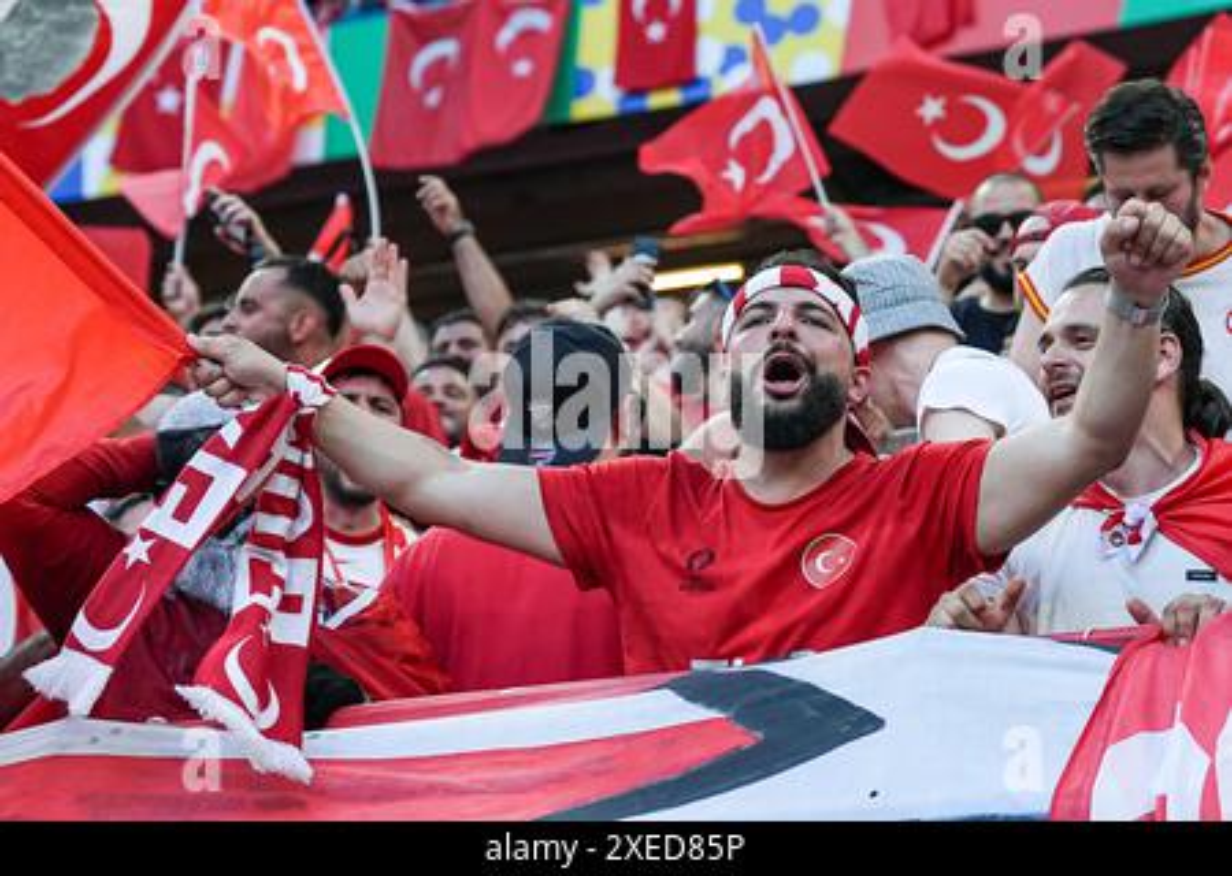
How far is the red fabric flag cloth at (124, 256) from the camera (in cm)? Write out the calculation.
Endpoints: (81, 226), (147, 292)
Actual size ≈ 38.3 cm
Size in pixels = √((147 - 81)² + (292 - 226)²) = 93 px
Focal length ≈ 4810 px
Depth = focal length × actual size / size in pixels = 4810 × 38.3 / 93 = 1980.9 cm
